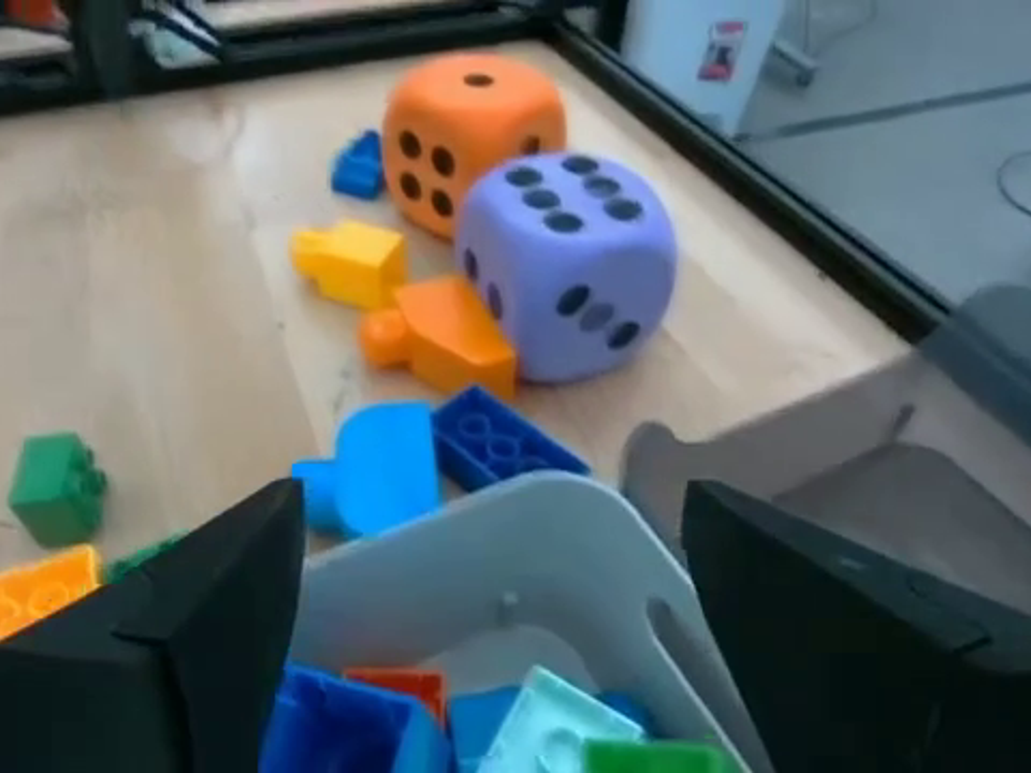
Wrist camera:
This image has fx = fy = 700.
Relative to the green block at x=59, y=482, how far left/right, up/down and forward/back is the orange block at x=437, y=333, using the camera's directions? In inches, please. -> Right by 5.5 inches, up by 2.3 inches and forward by 2.1 inches.
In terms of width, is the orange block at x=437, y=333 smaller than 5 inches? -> Yes.
